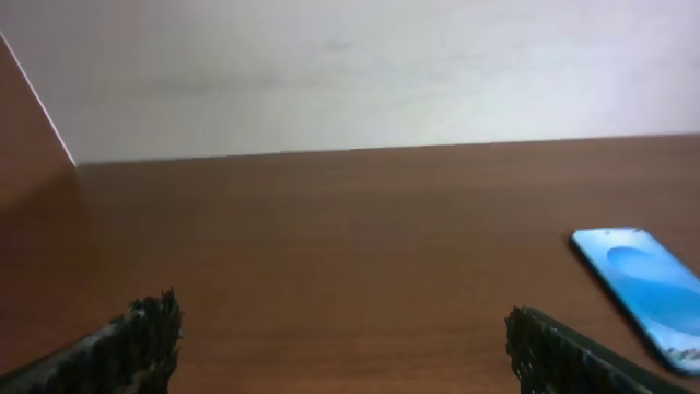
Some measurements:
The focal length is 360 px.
(1) In a straight line, how far is the slim blue-screened phone from the fingertips?
Solution: about 34.0 cm
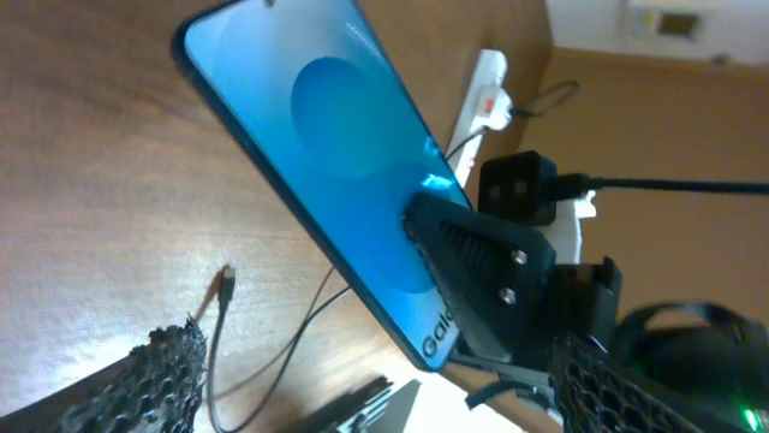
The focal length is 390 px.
(2) In a straight line, how far is the phone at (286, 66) from the fingertips?
Solution: about 9.4 cm
